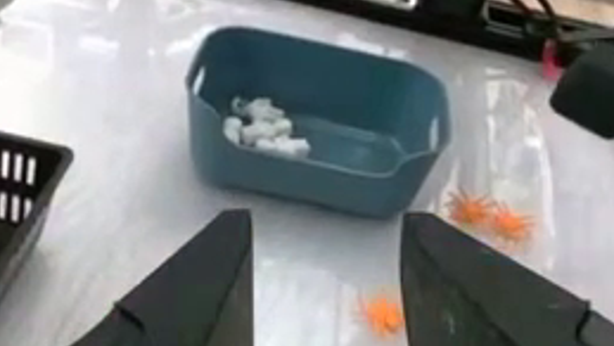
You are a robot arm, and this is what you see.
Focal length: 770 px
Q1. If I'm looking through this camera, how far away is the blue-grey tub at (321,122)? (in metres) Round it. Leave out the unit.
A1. 0.52

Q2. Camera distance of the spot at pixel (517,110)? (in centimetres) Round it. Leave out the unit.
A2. 60

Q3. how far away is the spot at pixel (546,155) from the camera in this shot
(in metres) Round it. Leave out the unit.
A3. 0.56

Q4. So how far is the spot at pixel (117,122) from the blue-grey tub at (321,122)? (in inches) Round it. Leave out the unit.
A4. 5

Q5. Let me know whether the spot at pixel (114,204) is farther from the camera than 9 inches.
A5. yes

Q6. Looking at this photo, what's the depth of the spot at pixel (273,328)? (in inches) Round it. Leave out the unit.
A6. 15

